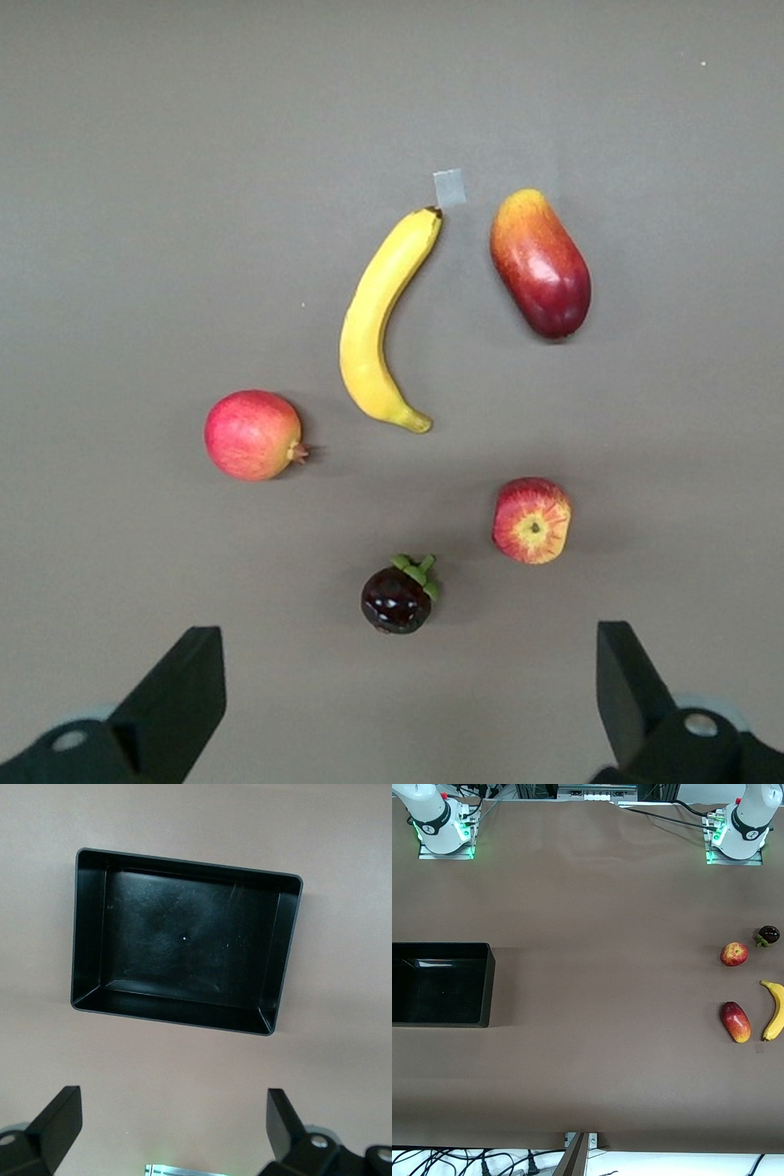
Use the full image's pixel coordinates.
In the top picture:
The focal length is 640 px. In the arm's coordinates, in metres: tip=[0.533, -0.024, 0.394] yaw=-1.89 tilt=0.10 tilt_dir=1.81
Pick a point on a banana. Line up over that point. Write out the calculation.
Banana: at (379, 318)
Spot straight below the gripper: (480, 407)
Gap right in the image ≈ -0.080 m
Gap up in the image ≈ 0.079 m
Image right, in the arm's axes = (cos(yaw), sin(yaw)) = (cos(-1.89), sin(-1.89)) = (-0.314, -0.949)
Image up, in the arm's axes = (-sin(yaw), cos(yaw)) = (0.949, -0.314)
Move = gap right × image right + gap up × image up = -0.080 × (-0.314, -0.949) + 0.079 × (0.949, -0.314) = (0.100, 0.051) m
New position = tip + move = (0.533, -0.024) + (0.100, 0.051) = (0.633, 0.027) m
Distance to move = √(0.100² + 0.051²) = 0.112 m
Lined up already (within 0.02 m)? 0.112 ≥ 0.02, so no
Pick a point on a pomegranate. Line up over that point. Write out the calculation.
Pomegranate: at (253, 434)
Spot straight below the gripper: (480, 407)
Gap right in the image ≈ -0.180 m
Gap up in the image ≈ -0.013 m
Image right, in the arm's axes = (cos(yaw), sin(yaw)) = (cos(-1.89), sin(-1.89)) = (-0.314, -0.949)
Image up, in the arm's axes = (-sin(yaw), cos(yaw)) = (0.949, -0.314)
Move = gap right × image right + gap up × image up = -0.180 × (-0.314, -0.949) + (-0.013) × (0.949, -0.314) = (0.044, 0.175) m
New position = tip + move = (0.533, -0.024) + (0.044, 0.175) = (0.577, 0.151) m
Distance to move = √(0.044² + 0.175²) = 0.180 m
Lined up already (within 0.02 m)? 0.180 ≥ 0.02, so no
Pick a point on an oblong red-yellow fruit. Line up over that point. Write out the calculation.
Oblong red-yellow fruit: at (541, 264)
Spot straight below the gripper: (480, 407)
Gap right in the image ≈ 0.051 m
Gap up in the image ≈ 0.117 m
Image right, in the arm's axes = (cos(yaw), sin(yaw)) = (cos(-1.89), sin(-1.89)) = (-0.314, -0.949)
Image up, in the arm's axes = (-sin(yaw), cos(yaw)) = (0.949, -0.314)
Move = gap right × image right + gap up × image up = 0.051 × (-0.314, -0.949) + 0.117 × (0.949, -0.314) = (0.095, -0.085) m
New position = tip + move = (0.533, -0.024) + (0.095, -0.085) = (0.628, -0.109) m
Distance to move = √(0.095² + (-0.085)²) = 0.127 m
Lined up already (within 0.02 m)? 0.127 ≥ 0.02, so no
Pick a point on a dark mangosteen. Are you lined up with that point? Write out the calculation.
Dark mangosteen: at (399, 595)
Spot straight below the gripper: (480, 407)
Gap right in the image ≈ -0.068 m
Gap up in the image ≈ -0.155 m
Image right, in the arm's axes = (cos(yaw), sin(yaw)) = (cos(-1.89), sin(-1.89)) = (-0.314, -0.949)
Image up, in the arm's axes = (-sin(yaw), cos(yaw)) = (0.949, -0.314)
Move = gap right × image right + gap up × image up = -0.068 × (-0.314, -0.949) + (-0.155) × (0.949, -0.314) = (-0.126, 0.113) m
New position = tip + move = (0.533, -0.024) + (-0.126, 0.113) = (0.407, 0.089) m
Distance to move = √((-0.126)² + 0.113²) = 0.169 m
Lined up (within 0.02 m)? 0.169 ≥ 0.02, so no
